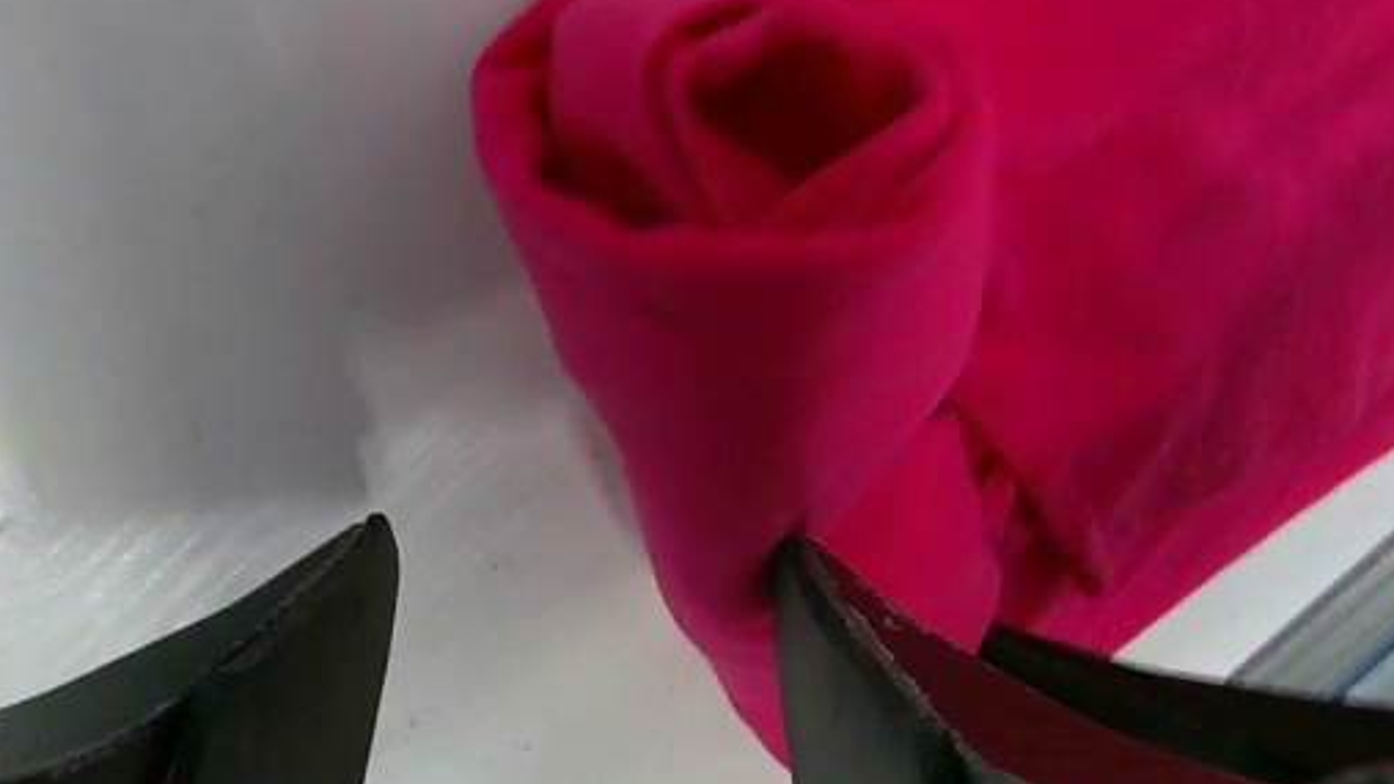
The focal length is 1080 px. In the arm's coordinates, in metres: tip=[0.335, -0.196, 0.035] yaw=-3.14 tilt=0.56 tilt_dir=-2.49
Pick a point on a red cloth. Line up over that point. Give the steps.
Red cloth: at (1010, 350)
Where the gripper would land: (518, 466)
Offset right in the picture ~ 0.093 m
Offset up in the picture ~ 0.004 m
Picture right, in the arm's axes = (cos(yaw), sin(yaw)) = (cos(-3.14), sin(-3.14)) = (-1.000, -0.002)
Picture up, in the arm's axes = (-sin(yaw), cos(yaw)) = (0.002, -1.000)
Move = offset right * picture right + offset up * picture up = 0.093 * (-1.000, -0.002) + 0.004 * (0.002, -1.000) = (-0.093, -0.004) m
Target = tip + move = (0.335, -0.196) + (-0.093, -0.004) = (0.242, -0.200) m
Distance to move = sqrt((-0.093)**2 + (-0.004)**2) = 0.093 m
Lined up already (within 0.02 m)? 0.093 >= 0.02, so no
